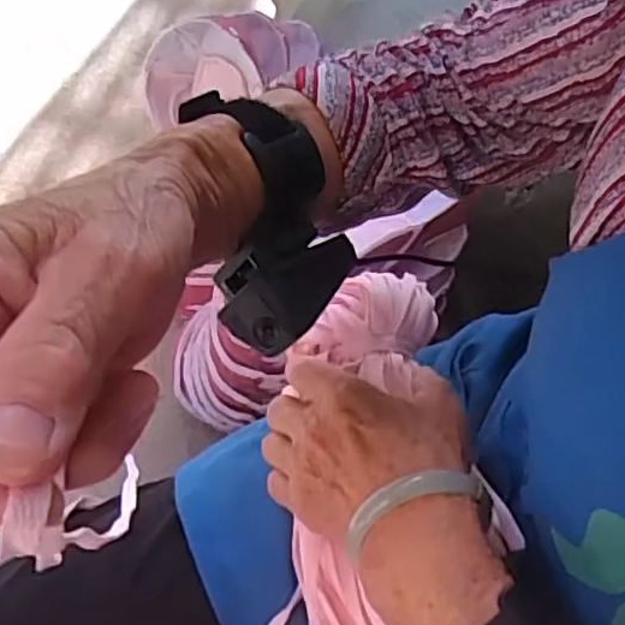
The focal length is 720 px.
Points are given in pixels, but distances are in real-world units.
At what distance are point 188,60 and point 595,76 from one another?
53.0cm

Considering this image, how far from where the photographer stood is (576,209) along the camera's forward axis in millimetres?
322

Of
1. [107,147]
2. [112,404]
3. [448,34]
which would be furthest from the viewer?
[107,147]

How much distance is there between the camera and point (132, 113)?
1.121m

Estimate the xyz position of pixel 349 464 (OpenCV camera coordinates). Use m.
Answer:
(0.018, 0.067, 0.350)

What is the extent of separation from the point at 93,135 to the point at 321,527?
0.894 m

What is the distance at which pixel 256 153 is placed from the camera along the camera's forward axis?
26.4 centimetres

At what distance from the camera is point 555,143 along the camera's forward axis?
343 millimetres

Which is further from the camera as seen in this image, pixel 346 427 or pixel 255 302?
pixel 346 427

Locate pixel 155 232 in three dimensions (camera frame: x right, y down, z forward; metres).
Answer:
(-0.042, -0.022, 0.194)

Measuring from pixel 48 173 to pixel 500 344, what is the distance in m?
0.812

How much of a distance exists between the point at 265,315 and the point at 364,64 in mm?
130

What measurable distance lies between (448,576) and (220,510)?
183 millimetres

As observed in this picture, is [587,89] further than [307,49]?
No

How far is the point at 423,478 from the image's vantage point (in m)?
0.323

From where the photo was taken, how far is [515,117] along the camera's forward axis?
0.327 m

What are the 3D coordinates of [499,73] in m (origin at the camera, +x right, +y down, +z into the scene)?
(0.086, -0.109, 0.310)

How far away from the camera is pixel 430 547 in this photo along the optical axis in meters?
0.312

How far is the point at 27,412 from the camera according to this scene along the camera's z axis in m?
0.159

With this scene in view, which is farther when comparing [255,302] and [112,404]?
[255,302]

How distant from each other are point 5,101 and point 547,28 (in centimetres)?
139.9

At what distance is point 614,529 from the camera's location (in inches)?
11.06

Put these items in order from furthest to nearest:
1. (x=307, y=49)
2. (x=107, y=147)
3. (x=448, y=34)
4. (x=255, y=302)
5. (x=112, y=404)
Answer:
(x=107, y=147), (x=307, y=49), (x=448, y=34), (x=255, y=302), (x=112, y=404)
